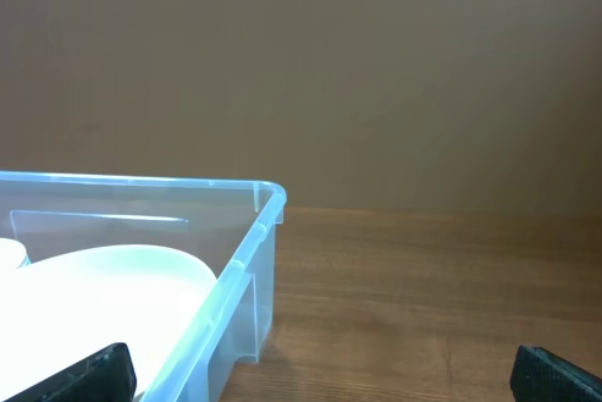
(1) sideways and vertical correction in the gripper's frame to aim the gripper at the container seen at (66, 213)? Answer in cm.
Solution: left 26.4 cm, down 8.4 cm
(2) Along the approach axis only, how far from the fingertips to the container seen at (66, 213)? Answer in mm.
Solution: about 279 mm
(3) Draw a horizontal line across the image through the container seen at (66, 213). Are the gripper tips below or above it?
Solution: below
